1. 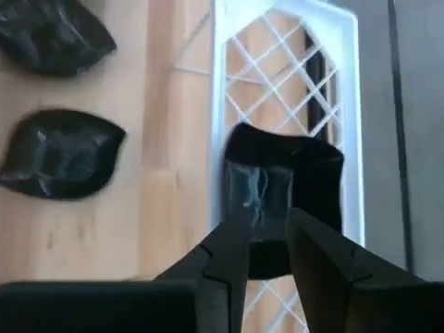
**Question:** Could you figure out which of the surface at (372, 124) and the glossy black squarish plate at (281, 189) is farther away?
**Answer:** The surface at (372, 124).

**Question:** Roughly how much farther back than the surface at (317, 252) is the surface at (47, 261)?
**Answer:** 21.5 cm.

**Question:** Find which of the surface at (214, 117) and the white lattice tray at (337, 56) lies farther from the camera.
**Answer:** The white lattice tray at (337, 56).

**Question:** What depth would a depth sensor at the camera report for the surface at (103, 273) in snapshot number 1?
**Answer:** 30.6 cm.

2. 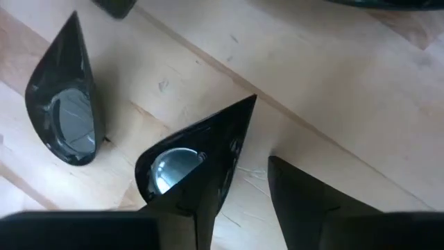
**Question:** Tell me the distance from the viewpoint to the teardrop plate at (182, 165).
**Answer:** 10.7 cm.

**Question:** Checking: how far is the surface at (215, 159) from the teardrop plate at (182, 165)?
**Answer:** 1.7 cm.

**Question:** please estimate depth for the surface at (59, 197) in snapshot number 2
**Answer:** 16.4 cm.

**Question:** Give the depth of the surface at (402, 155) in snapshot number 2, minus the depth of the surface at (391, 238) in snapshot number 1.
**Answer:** -157.8 cm.

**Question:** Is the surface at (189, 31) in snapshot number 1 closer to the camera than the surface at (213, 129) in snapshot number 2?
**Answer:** No.

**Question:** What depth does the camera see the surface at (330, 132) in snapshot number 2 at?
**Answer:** 9.4 cm.

